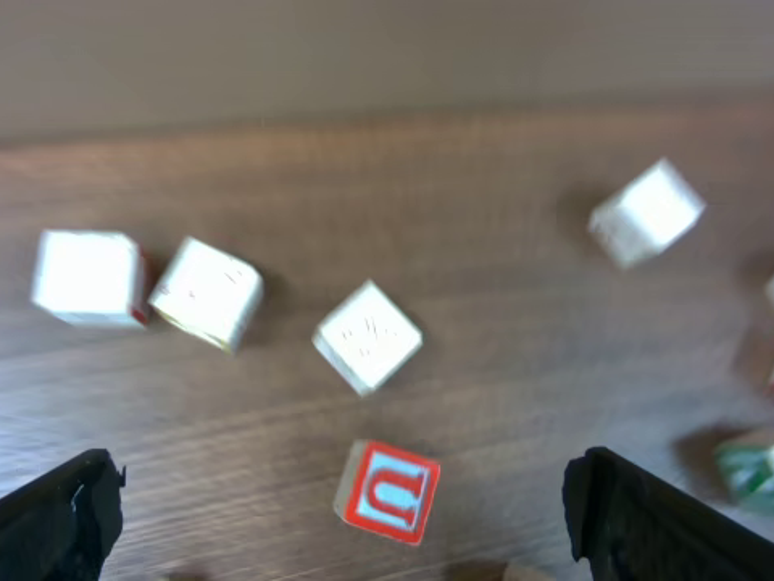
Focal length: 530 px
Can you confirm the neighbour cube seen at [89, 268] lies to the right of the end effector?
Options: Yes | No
No
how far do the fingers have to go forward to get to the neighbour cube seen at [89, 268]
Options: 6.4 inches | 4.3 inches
4.3 inches
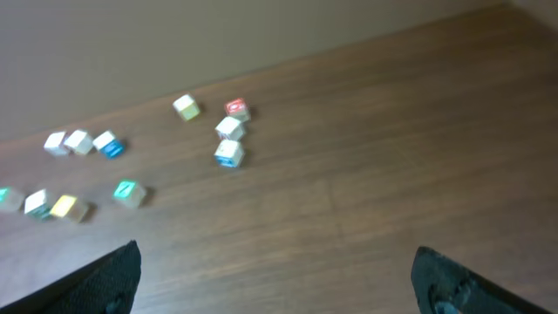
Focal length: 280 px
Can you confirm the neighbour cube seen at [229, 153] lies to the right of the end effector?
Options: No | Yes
No
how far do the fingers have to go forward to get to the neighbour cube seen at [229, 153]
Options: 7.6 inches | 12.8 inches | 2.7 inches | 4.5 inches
12.8 inches
